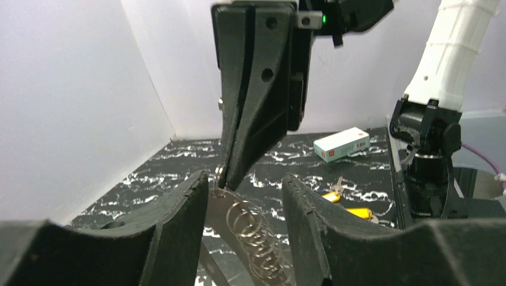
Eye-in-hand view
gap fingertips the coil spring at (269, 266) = 7cm
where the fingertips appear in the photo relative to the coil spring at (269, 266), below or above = above
